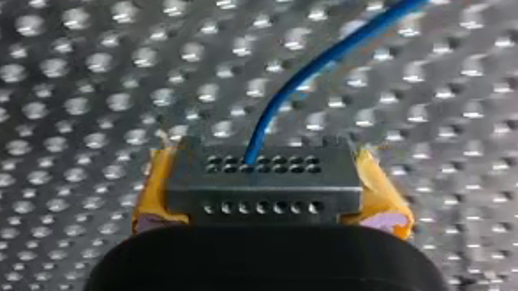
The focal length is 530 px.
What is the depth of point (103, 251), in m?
0.291
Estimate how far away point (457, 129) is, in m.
0.208
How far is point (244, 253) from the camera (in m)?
0.076
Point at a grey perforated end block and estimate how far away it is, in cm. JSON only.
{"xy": [300, 187], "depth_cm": 10.7}
